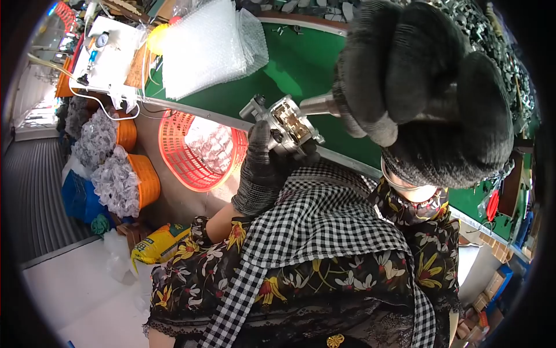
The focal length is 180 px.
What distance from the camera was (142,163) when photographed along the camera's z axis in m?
1.201

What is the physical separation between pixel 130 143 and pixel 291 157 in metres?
1.886

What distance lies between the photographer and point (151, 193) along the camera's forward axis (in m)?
1.241

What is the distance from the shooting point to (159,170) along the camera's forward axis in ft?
4.757

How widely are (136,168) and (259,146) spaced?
141.4 cm

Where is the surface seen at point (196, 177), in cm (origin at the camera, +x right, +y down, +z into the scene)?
(-49.0, 5.1, 103.3)

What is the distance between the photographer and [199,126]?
1182 mm

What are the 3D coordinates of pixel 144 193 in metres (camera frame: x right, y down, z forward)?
(-1.045, 0.188, 1.143)

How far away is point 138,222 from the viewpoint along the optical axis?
1.294 metres

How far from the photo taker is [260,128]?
21.4 centimetres

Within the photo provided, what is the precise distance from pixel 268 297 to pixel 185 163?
1123 millimetres

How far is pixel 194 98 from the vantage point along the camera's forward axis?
0.379 meters

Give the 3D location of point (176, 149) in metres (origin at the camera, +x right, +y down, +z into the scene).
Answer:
(-0.680, -0.140, 1.091)

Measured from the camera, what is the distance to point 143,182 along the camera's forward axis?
110.9 centimetres

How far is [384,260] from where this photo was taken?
0.457 ft
